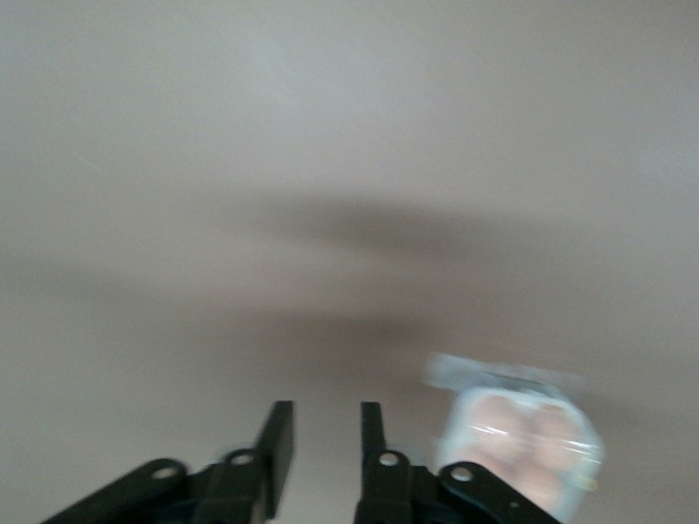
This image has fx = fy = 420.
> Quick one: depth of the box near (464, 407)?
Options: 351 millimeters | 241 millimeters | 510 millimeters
351 millimeters
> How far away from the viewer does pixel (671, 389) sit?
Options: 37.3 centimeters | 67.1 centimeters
37.3 centimeters
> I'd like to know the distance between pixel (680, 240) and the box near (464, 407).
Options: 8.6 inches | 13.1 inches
8.6 inches
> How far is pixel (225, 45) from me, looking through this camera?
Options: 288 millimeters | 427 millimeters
288 millimeters
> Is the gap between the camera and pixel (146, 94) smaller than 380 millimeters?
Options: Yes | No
Yes
